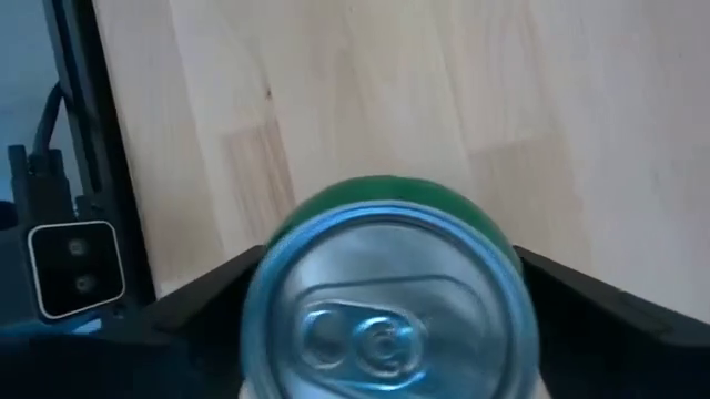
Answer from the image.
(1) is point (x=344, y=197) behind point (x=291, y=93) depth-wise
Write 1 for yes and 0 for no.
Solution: 0
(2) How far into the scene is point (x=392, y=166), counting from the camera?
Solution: 7.4 in
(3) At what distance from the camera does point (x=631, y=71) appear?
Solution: 6.8 in
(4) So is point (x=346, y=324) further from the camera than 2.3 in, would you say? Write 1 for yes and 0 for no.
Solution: 1
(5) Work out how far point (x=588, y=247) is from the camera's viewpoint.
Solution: 6.9 in
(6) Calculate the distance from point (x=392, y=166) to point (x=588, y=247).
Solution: 4.1 in
